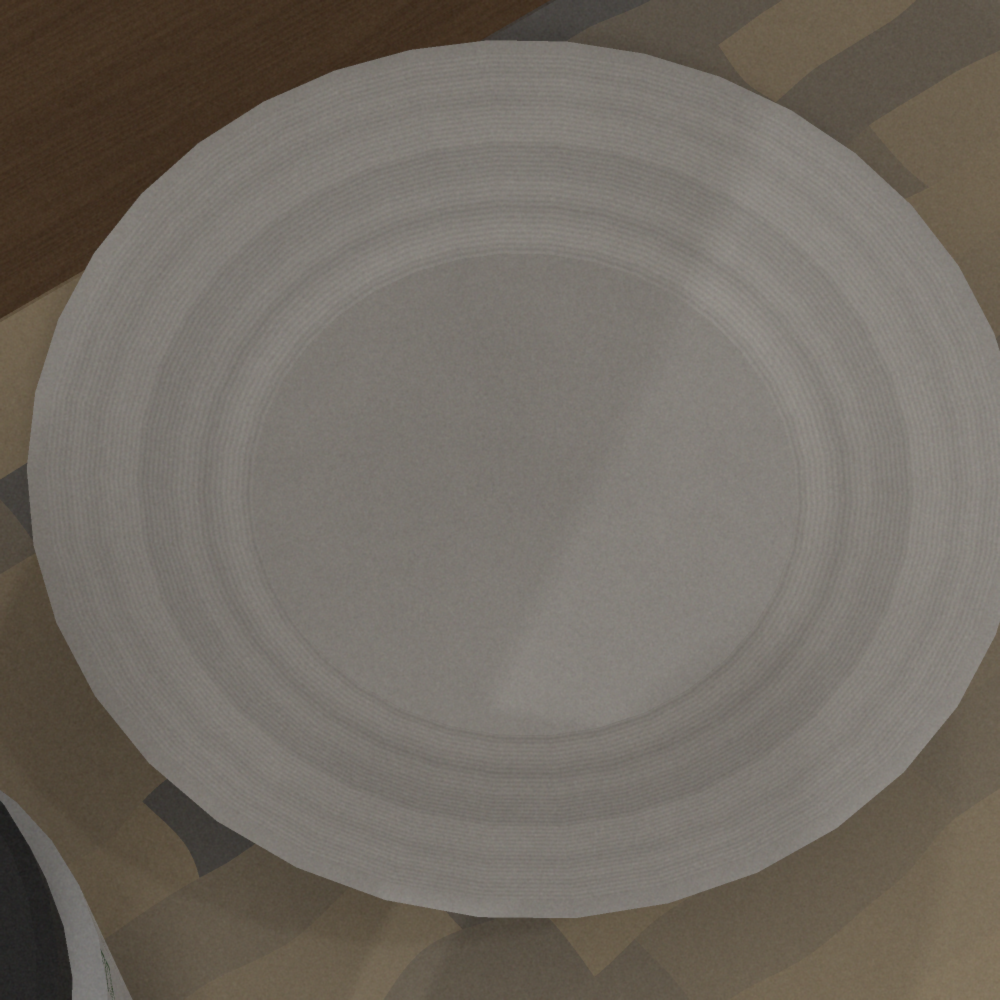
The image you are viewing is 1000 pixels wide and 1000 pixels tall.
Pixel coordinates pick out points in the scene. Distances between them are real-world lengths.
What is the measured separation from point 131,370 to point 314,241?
0.155ft

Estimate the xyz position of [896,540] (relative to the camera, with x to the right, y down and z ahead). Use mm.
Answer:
(73, 7, 428)

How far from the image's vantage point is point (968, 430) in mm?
431

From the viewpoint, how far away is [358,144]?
1.516 ft

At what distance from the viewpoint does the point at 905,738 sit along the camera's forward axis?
40.0 cm

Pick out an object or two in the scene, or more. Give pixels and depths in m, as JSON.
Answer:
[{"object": "plate", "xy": [522, 479], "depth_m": 0.442}]

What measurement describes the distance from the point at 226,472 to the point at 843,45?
0.166 metres

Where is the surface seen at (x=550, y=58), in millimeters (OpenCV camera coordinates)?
(10, -89, 466)

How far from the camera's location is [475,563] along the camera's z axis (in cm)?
43.3

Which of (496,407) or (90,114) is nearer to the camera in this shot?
(496,407)

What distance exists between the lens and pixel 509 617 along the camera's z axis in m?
0.428

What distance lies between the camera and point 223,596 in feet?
1.393

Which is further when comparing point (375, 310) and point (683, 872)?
point (375, 310)

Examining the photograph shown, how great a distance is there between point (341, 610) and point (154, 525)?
38 mm

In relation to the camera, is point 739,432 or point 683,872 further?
point 739,432

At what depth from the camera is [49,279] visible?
1568 mm

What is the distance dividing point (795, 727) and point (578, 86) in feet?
0.461

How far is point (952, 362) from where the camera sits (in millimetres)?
438
